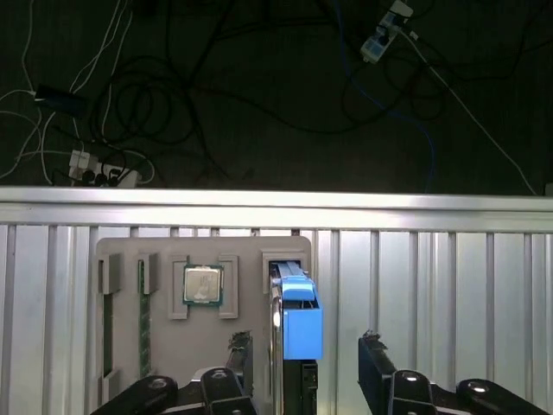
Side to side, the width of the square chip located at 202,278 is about 1.3 in.
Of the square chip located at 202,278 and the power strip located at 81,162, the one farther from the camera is the power strip.
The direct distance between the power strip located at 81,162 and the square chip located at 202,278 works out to 39.6 in.
